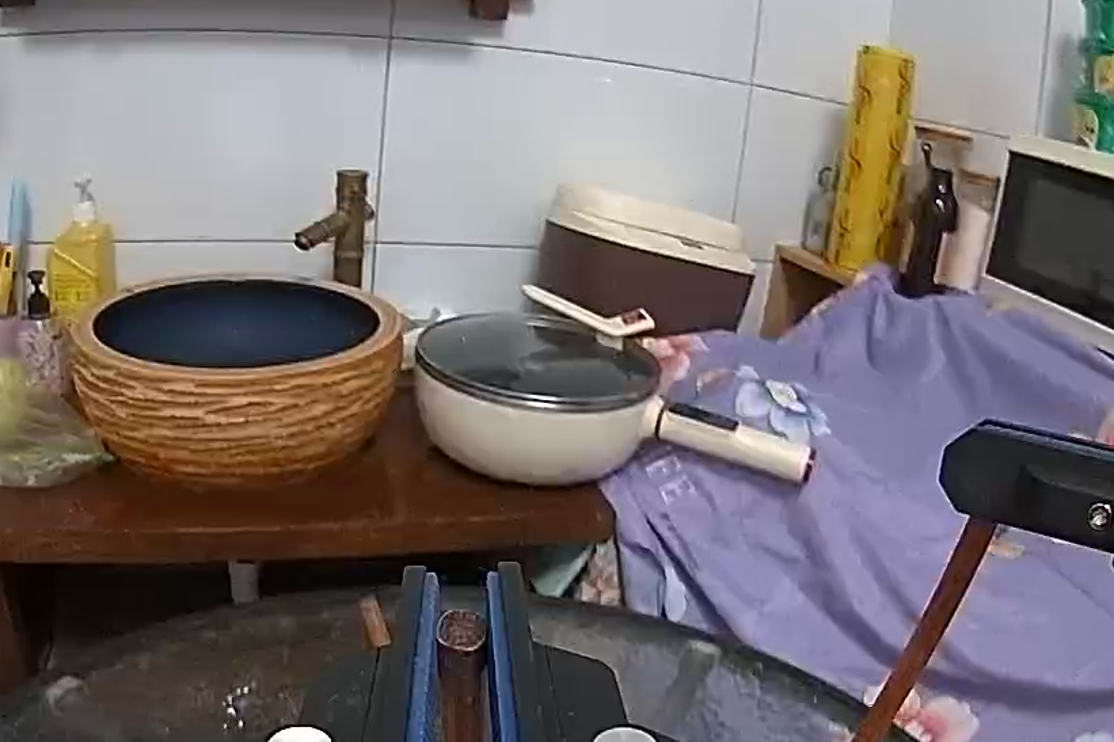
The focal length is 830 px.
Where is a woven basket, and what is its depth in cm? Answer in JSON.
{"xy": [200, 423], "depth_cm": 77.9}
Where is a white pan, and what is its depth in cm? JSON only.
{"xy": [524, 399], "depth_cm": 84.7}
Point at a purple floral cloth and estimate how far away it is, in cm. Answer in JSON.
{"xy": [818, 583], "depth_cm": 83.1}
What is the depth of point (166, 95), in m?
1.05
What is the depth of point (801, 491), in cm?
85.7
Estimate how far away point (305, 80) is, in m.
1.09
